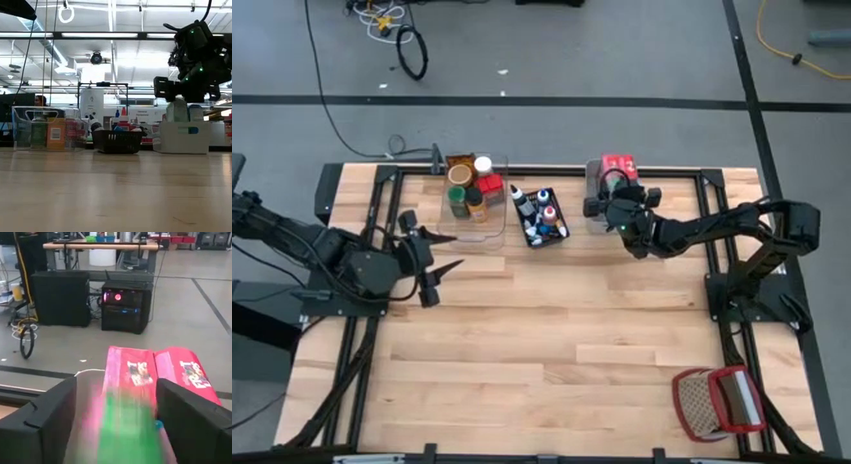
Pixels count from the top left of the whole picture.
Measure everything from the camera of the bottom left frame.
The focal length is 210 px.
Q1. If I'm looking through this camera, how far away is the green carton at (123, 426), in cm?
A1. 12.5 centimeters

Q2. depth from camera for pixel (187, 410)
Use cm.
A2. 7.6 centimeters

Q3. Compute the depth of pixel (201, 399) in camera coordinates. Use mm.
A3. 80 millimeters

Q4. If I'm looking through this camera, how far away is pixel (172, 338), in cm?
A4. 223.6 centimeters

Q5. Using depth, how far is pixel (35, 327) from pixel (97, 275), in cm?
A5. 88.5 centimeters

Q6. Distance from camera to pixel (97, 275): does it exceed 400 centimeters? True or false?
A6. False

